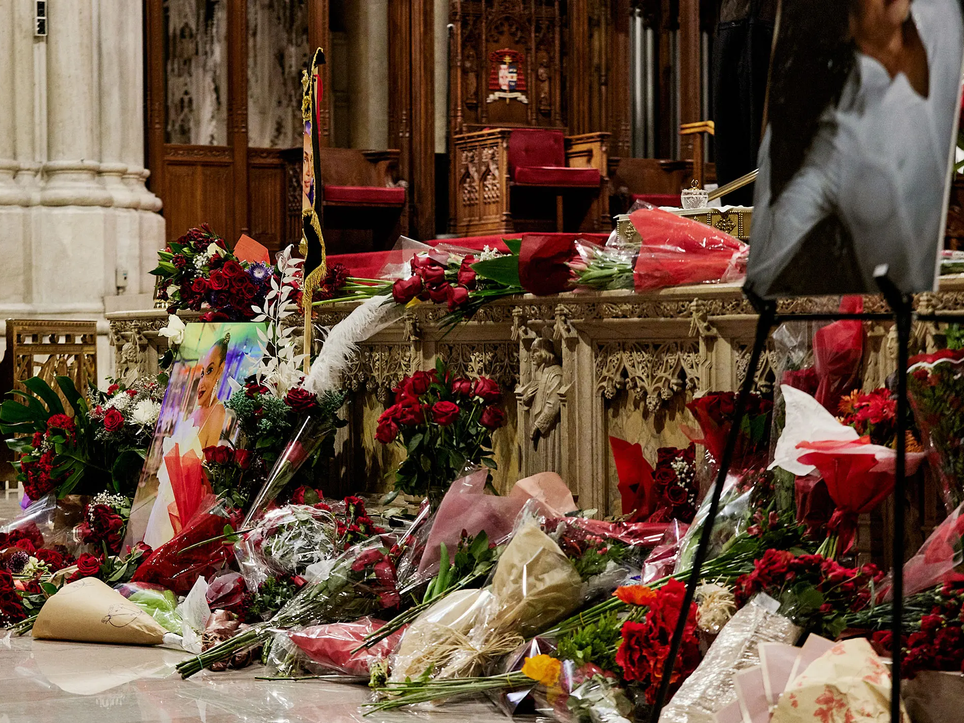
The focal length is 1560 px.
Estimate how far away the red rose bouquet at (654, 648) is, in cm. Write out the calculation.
Edge pixels: (650, 587), (651, 704)
True size ≈ 26.0 cm
Apparent size = √((651 − 650)² + (704 − 587)²) = 117 px
Depth = focal length × true size ÷ apparent size = 1560 × 26.0 ÷ 117 = 346.7 cm
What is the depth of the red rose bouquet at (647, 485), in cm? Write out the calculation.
Edge pixels: (618, 480), (696, 480)
True size ≈ 21.2 cm
Apparent size = 696 − 618 = 78 px
Depth = focal length × true size ÷ apparent size = 1560 × 21.2 ÷ 78 = 424.0 cm
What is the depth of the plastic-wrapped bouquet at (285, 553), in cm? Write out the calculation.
Edge pixels: (237, 560), (335, 522)
True size ≈ 32.3 cm
Apparent size = √((335 − 237)² + (560 − 522)²) = 105 px
Depth = focal length × true size ÷ apparent size = 1560 × 32.3 ÷ 105 = 479.9 cm
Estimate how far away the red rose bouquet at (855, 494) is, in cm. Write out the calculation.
Edge pixels: (799, 457), (923, 457)
True size ≈ 27.6 cm
Apparent size = 923 − 799 = 124 px
Depth = focal length × true size ÷ apparent size = 1560 × 27.6 ÷ 124 = 347.2 cm
